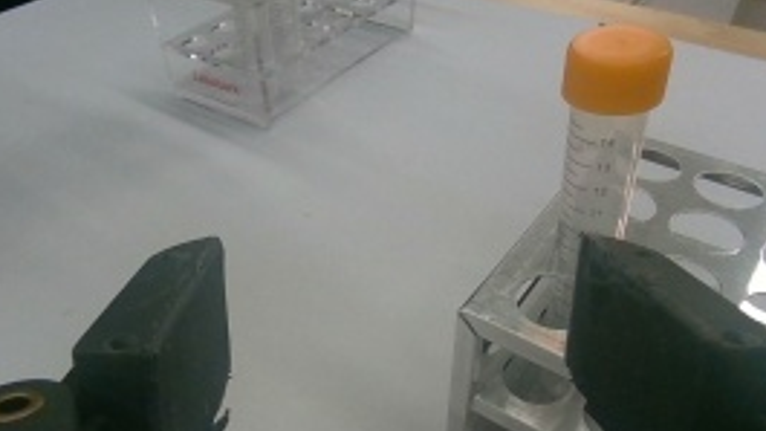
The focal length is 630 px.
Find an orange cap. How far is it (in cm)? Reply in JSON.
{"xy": [617, 67], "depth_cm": 12.5}
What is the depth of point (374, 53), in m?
0.417
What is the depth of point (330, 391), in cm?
22.7
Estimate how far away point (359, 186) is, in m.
0.314
